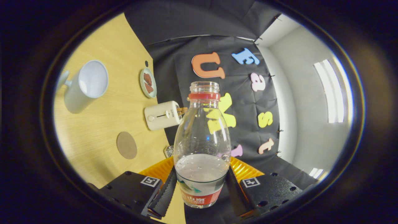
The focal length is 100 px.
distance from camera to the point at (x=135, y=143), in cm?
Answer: About 30.3 cm
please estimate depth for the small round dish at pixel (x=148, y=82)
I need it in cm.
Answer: About 54.2 cm
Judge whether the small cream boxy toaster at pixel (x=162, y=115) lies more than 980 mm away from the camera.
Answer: No
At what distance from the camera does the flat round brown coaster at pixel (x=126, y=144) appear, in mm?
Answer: About 243 mm
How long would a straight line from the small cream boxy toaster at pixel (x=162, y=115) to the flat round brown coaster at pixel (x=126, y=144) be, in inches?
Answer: About 9.0 in
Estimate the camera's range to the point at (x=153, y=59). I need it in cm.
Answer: About 72.9 cm
